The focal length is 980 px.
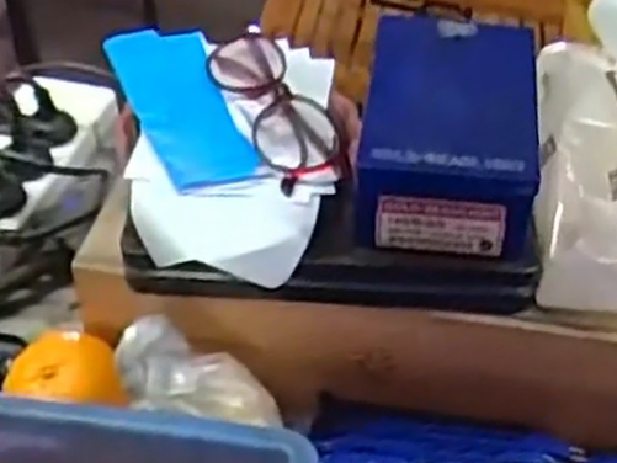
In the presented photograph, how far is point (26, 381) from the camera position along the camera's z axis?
0.545 metres

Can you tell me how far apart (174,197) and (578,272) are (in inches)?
8.41

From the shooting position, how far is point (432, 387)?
1.847ft

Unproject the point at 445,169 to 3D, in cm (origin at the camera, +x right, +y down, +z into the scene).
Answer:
(6.6, -3.0, 47.0)

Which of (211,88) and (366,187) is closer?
(366,187)

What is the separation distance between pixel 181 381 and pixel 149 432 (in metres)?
0.030

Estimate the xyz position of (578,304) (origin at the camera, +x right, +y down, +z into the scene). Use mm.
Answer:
(145, 39, 520)

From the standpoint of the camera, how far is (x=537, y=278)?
0.512m

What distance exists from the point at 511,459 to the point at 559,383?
52mm

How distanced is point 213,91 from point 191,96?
1.3cm

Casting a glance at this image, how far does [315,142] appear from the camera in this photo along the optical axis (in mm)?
541

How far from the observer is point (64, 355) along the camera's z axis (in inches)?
21.49

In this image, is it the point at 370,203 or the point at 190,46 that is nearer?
the point at 370,203

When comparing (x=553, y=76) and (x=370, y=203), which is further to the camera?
(x=553, y=76)

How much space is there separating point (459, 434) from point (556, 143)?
17.3 centimetres

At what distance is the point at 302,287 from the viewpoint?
525 millimetres

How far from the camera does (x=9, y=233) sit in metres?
0.662

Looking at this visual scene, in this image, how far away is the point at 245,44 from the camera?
59.6 centimetres

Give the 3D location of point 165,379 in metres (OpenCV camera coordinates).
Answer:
(-0.072, 0.076, 0.507)

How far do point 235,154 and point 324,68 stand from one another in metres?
0.099

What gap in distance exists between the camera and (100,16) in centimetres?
239.4
